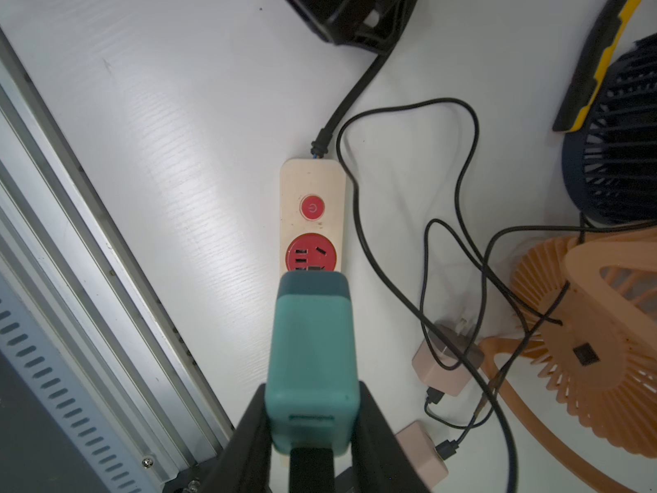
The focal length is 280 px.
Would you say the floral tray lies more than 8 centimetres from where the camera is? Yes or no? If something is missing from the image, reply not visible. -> not visible
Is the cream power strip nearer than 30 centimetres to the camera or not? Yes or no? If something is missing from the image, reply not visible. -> yes
